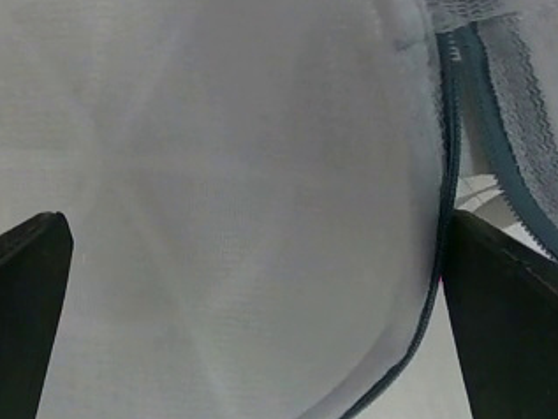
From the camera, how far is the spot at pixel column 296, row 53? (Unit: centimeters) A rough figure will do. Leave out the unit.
14
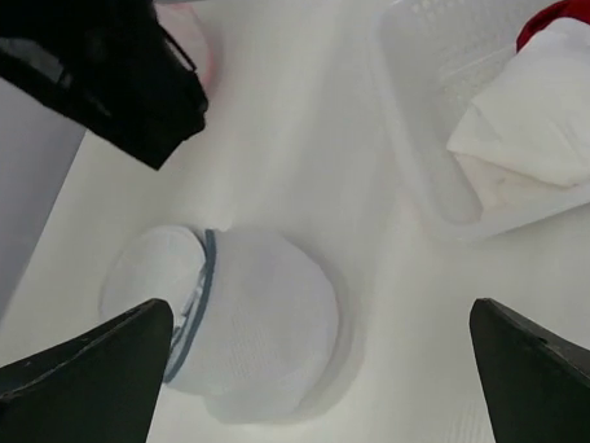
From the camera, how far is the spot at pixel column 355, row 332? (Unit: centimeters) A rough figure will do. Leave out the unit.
49
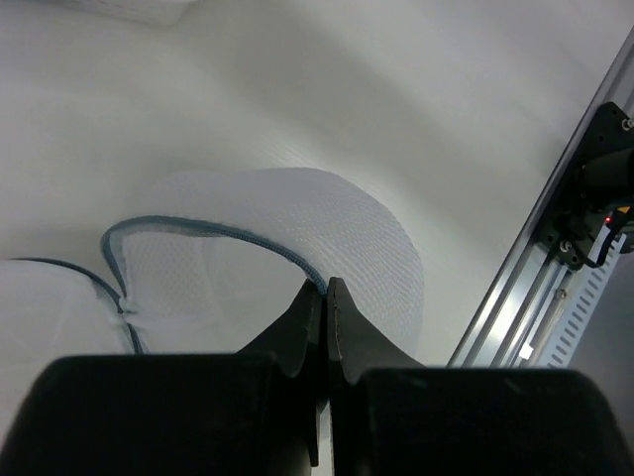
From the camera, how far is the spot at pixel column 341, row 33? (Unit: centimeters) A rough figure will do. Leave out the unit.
36
